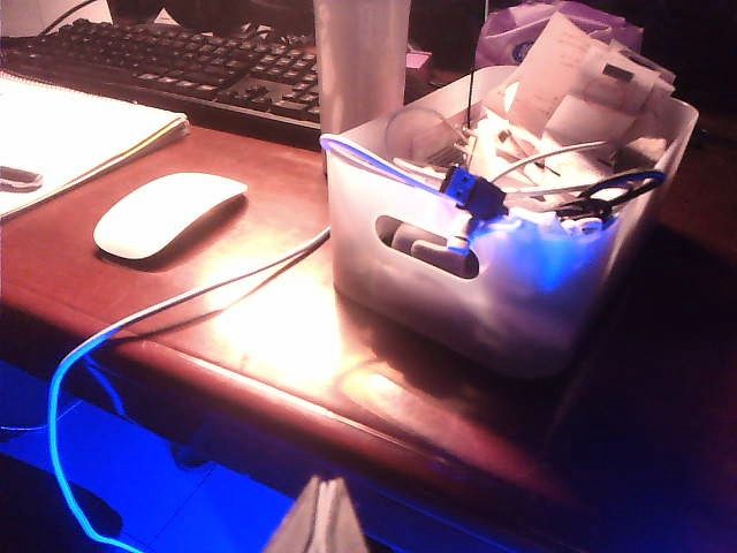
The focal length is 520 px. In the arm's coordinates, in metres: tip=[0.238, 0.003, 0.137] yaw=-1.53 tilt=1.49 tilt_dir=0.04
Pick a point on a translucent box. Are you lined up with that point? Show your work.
Translucent box: at (508, 288)
Going straight down, the gripper lands: below the picture
Error right in the picture ≈ 0.066 m
Error up in the picture ≈ 0.135 m
Picture right, in the arm's axes = (cos(yaw), sin(yaw)) = (cos(-1.53), sin(-1.53)) = (0.041, -0.999)
Picture up, in the arm's axes = (-sin(yaw), cos(yaw)) = (0.999, 0.041)
Move = error right × picture right + error up × picture up = 0.066 × (0.041, -0.999) + 0.135 × (0.999, 0.041) = (0.138, -0.060) m
New position = tip + move = (0.238, 0.003) + (0.138, -0.060) = (0.376, -0.057) m
Distance to move = √(0.138² + (-0.060)²) = 0.150 m
Lined up (within 0.02 m)? 0.150 ≥ 0.02, so no
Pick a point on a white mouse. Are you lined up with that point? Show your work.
White mouse: at (168, 213)
Going straight down, the gripper lands: below the picture
Error right in the picture ≈ -0.142 m
Error up in the picture ≈ 0.273 m
Picture right, in the arm's axes = (cos(yaw), sin(yaw)) = (cos(-1.53), sin(-1.53)) = (0.041, -0.999)
Picture up, in the arm's axes = (-sin(yaw), cos(yaw)) = (0.999, 0.041)
Move = error right × picture right + error up × picture up = -0.142 × (0.041, -0.999) + 0.273 × (0.999, 0.041) = (0.267, 0.153) m
New position = tip + move = (0.238, 0.003) + (0.267, 0.153) = (0.505, 0.156) m
Distance to move = √(0.267² + 0.153²) = 0.308 m
Lined up (within 0.02 m)? 0.308 ≥ 0.02, so no
